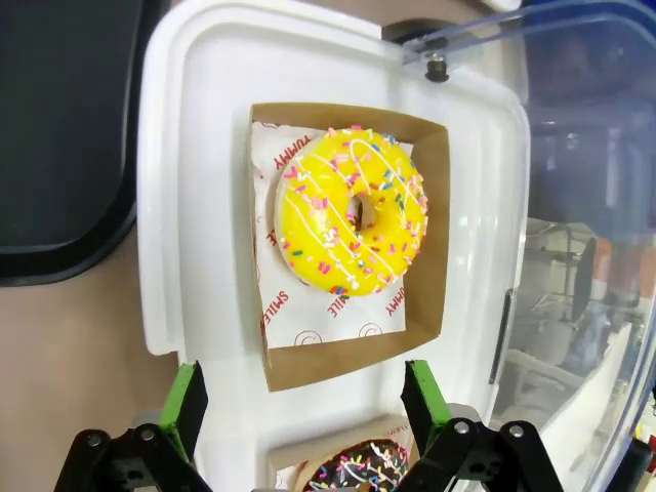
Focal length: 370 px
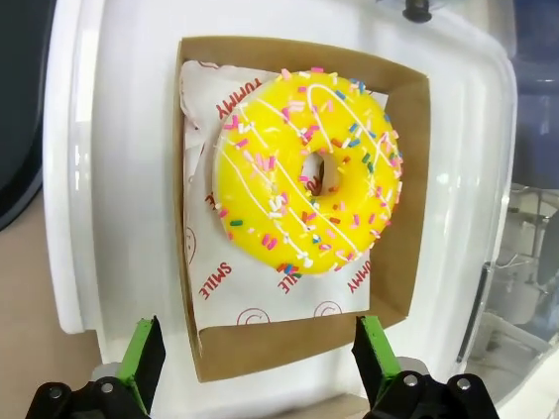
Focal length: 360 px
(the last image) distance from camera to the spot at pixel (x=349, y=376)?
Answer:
about 9.4 inches
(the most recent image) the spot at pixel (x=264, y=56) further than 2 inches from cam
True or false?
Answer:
true
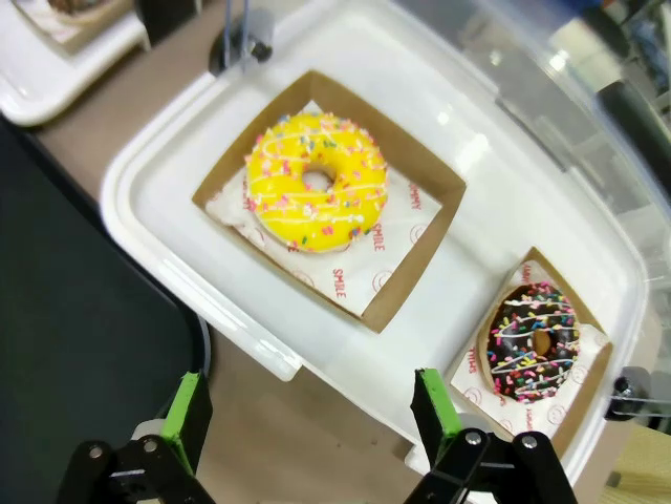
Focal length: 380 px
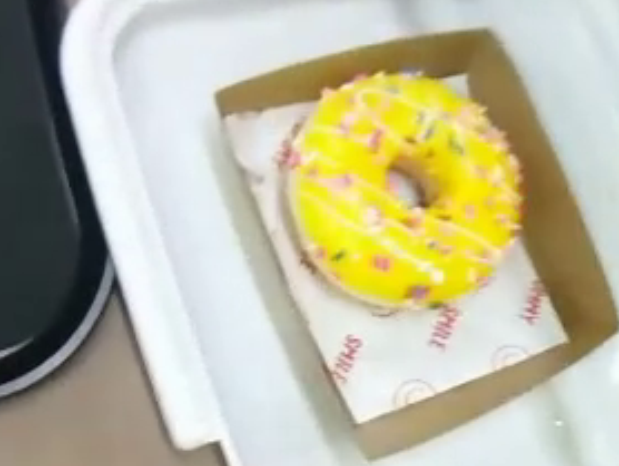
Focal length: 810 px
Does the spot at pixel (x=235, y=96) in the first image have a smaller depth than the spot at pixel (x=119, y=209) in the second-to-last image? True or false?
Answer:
true
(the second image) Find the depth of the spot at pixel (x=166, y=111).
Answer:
about 5.9 inches
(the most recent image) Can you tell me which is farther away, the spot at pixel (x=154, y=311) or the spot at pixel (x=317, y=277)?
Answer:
the spot at pixel (x=317, y=277)
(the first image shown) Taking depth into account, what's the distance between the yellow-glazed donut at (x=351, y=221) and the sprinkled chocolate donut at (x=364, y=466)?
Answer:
about 6.6 inches
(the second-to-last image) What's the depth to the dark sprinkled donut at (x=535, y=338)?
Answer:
about 9.9 inches
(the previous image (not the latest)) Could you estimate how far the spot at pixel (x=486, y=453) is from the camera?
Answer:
about 3.4 inches
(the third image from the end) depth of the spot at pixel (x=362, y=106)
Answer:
about 6.1 inches
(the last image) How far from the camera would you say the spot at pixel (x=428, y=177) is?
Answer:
about 12.2 inches
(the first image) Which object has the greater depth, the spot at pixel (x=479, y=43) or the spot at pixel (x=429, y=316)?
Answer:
the spot at pixel (x=429, y=316)
